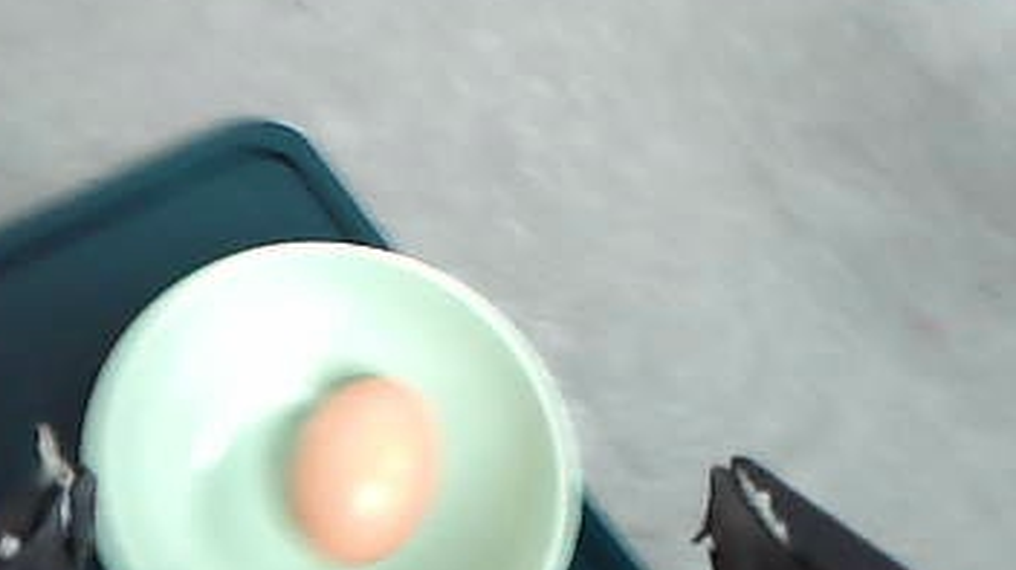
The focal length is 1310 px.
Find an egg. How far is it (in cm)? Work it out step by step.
Pixel: (369, 467)
Opposite edges: (366, 377), (366, 562)
Size in pixels = 562 − 377 = 185 px
Actual size ≈ 5.8 cm
Distance from the camera = focal length × actual size ÷ size in pixels = 1310 × 5.8 ÷ 185 = 41.1 cm
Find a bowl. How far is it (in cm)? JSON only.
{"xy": [206, 496], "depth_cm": 41.0}
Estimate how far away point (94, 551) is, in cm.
39.9
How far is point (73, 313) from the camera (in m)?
0.439
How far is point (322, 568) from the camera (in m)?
0.410
